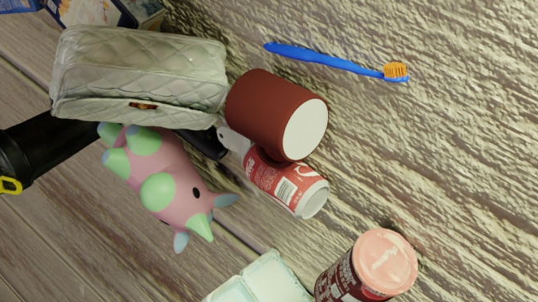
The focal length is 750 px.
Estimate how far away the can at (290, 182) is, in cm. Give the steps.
Edge pixels: (249, 149), (322, 207)
Physical size across the view ~ 10.5 cm
Size in pixels = sqrt((322 - 249)**2 + (207 - 149)**2) = 93 px
Distance from the camera = focal length * physical size / size in pixels = 750 * 10.5 / 93 = 84.7 cm
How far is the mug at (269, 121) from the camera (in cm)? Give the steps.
Edge pixels: (232, 84), (320, 142)
Physical size across the view ~ 11.0 cm
Size in pixels = sqrt((320 - 232)**2 + (142 - 84)**2) = 105 px
Distance from the camera = focal length * physical size / size in pixels = 750 * 11.0 / 105 = 78.6 cm
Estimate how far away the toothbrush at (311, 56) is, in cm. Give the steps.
Edge pixels: (264, 49), (407, 71)
Physical size across the view ~ 13.8 cm
Size in pixels = sqrt((407 - 264)**2 + (71 - 49)**2) = 145 px
Distance from the camera = focal length * physical size / size in pixels = 750 * 13.8 / 145 = 71.4 cm
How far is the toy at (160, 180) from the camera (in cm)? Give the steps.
Edge pixels: (97, 126), (213, 239)
Physical size across the view ~ 22.0 cm
Size in pixels = sqrt((213 - 97)**2 + (239 - 126)**2) = 162 px
Distance from the camera = focal length * physical size / size in pixels = 750 * 22.0 / 162 = 101.9 cm
